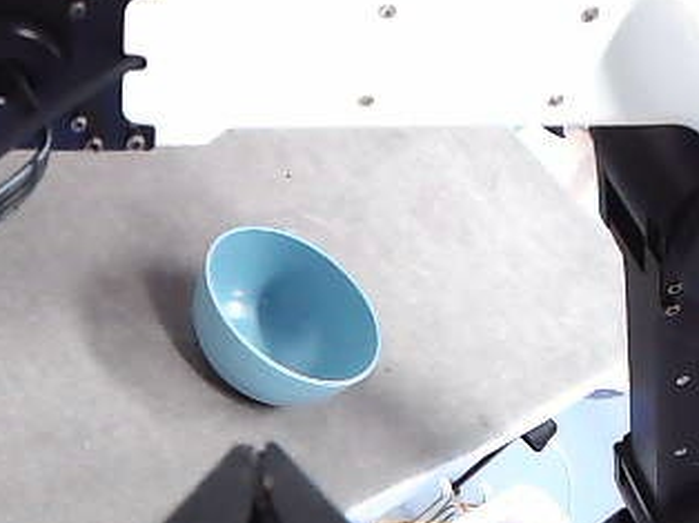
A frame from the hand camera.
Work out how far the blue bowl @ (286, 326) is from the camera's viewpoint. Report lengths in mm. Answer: 645 mm.
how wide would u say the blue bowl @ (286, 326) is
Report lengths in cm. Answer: 11.5 cm.
